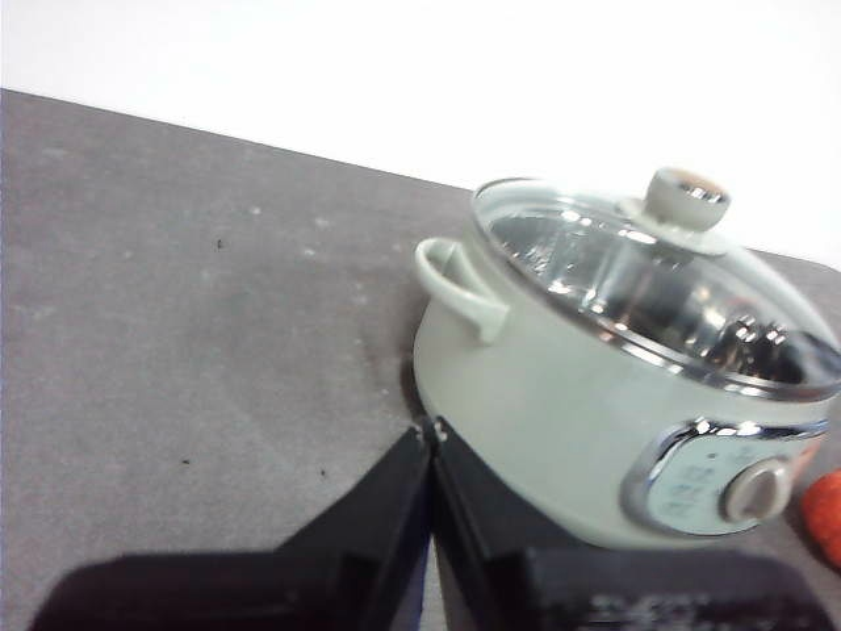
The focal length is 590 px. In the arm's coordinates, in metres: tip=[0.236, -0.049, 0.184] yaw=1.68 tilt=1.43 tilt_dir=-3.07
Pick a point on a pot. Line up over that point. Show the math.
Pot: at (580, 420)
Spot straight below the gripper: below the picture
Error right in the picture: about 0.100 m
Error up in the picture: about 0.133 m
Picture right, in the arm's axes = (cos(yaw), sin(yaw)) = (cos(1.68), sin(1.68)) = (-0.109, 0.994)
Picture up, in the arm's axes = (-sin(yaw), cos(yaw)) = (-0.994, -0.109)
Move = error right * picture right + error up * picture up = 0.100 * (-0.109, 0.994) + 0.133 * (-0.994, -0.109) = (-0.143, 0.085) m
Goal = tip + move = (0.236, -0.049) + (-0.143, 0.085) = (0.093, 0.036) m
Length of the move = sqrt((-0.143)^2 + 0.085^2) = 0.166 m
Lined up before moving (within 0.02 m)? 0.166 >= 0.02, so no
